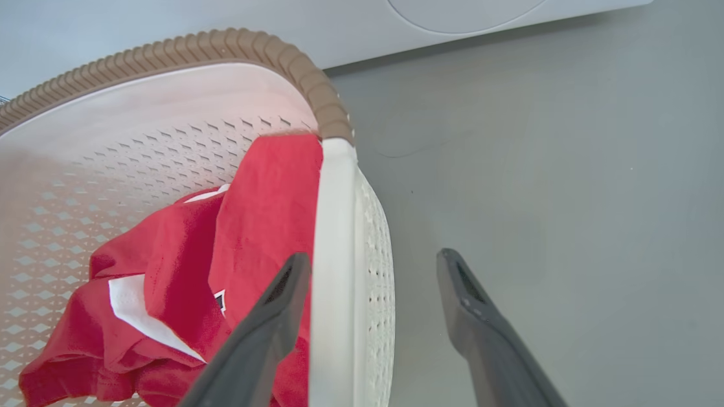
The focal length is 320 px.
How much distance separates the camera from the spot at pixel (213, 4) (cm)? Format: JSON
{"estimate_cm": 21.1}
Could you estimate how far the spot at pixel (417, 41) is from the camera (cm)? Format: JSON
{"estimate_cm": 25.3}
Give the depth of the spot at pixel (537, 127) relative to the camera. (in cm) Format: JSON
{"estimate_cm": 23.9}
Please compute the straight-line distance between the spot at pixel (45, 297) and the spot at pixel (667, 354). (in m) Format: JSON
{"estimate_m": 0.435}
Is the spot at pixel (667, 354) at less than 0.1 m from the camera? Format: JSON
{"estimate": false}
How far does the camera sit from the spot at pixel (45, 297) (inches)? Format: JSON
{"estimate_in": 9.1}
